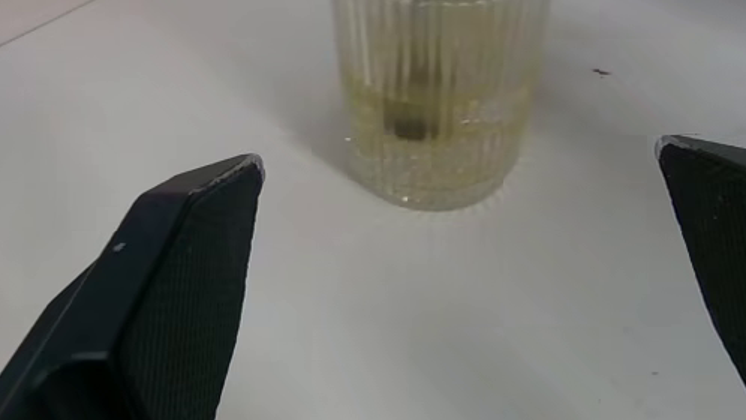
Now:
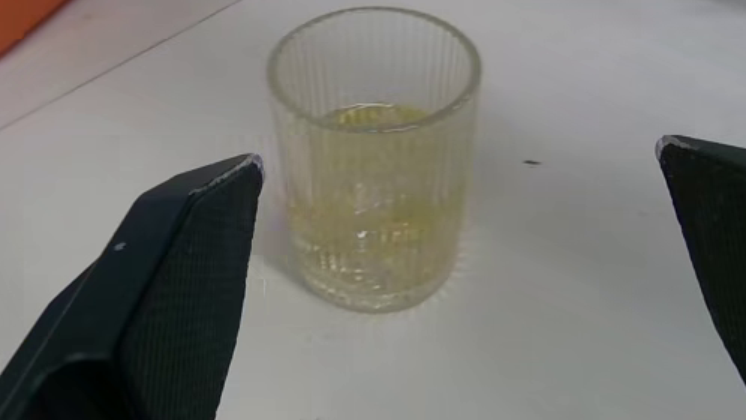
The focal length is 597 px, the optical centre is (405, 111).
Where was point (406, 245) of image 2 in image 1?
[466, 136]
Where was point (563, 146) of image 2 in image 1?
[639, 54]
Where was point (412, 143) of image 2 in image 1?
[480, 15]
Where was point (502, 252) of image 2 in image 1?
[567, 158]
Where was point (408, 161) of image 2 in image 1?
[474, 37]
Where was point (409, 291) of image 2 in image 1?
[466, 190]
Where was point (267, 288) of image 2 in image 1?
[316, 180]
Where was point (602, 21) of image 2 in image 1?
out of view
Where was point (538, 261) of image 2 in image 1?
[606, 169]
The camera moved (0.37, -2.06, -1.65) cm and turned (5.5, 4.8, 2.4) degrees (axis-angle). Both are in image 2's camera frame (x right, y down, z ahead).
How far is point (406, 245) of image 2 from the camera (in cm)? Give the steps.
Same point in image 1: (466, 136)
Lens distortion: small
Without the rotation = (466, 136) rotated by (-5.5, -4.8, -2.4) degrees = (418, 192)
Disparity in y = 192 - 245 = -53 px
Pixels from centre = 192 - 111 = 81 px
Depth = (focal length * move down - pixels from centre * move ahead) / disparity = (597 * (-2.06) - 81 * (-1.65)) / (-53) = (-1229.82 - (-133.65)) / (-53) = -1096.17 / (-53) = 20.7 cm
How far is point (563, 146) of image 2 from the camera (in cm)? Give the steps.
Same point in image 1: (639, 54)
Lens distortion: small
Without the rotation = (639, 54) rotated by (-5.5, -4.8, -2.4) degrees = (581, 104)
Disparity in y = 104 - 146 = -42 px
Pixels from centre = 104 - 111 = -7 px
Depth = (focal length * move down - pixels from centre * move ahead) / disparity = (597 * (-2.06) - (-7) * (-1.65)) / (-42) = (-1229.82 - 11.55) / (-42) = -1241.37 / (-42) = 29.6 cm
